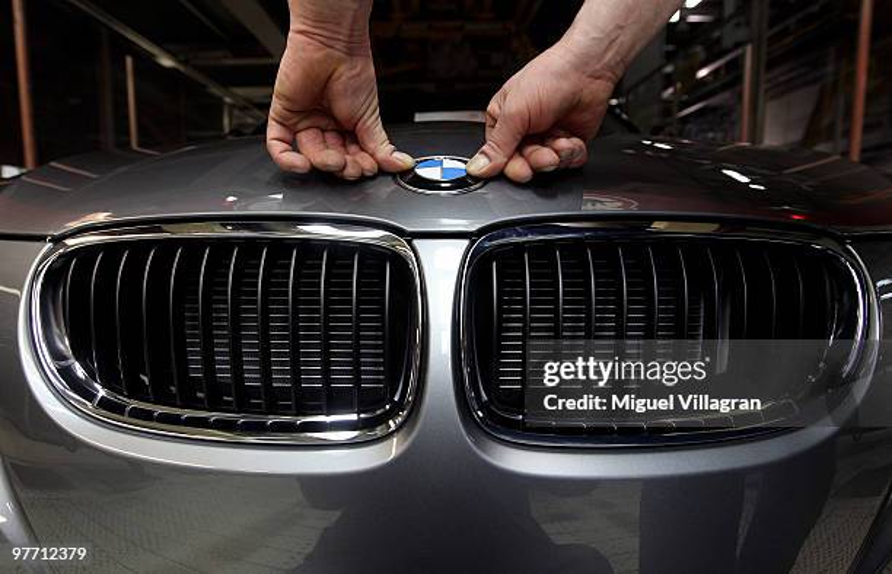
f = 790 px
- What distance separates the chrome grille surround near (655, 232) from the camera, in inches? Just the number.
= 25.8
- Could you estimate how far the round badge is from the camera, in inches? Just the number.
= 27.7
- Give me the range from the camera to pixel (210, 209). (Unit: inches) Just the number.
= 26.8
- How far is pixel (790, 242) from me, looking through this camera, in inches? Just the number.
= 26.2
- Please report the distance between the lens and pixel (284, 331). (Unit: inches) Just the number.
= 27.1
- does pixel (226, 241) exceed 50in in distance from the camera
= no
